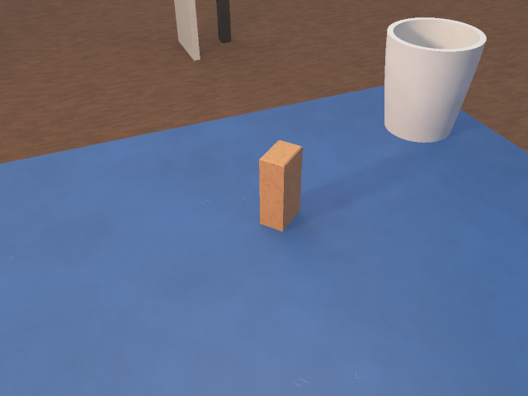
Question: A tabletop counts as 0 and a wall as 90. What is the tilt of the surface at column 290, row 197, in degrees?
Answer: 90

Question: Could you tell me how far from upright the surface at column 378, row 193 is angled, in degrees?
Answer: 90

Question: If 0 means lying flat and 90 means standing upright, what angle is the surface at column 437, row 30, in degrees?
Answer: 87

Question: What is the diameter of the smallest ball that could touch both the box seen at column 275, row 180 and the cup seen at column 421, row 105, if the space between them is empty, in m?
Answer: 0.126

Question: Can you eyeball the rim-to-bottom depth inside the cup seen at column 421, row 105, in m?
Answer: 0.080

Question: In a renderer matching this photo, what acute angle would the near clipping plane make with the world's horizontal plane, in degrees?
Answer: 52

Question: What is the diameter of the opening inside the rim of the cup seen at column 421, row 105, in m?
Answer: 0.065

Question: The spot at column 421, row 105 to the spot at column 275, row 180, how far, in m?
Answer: 0.158

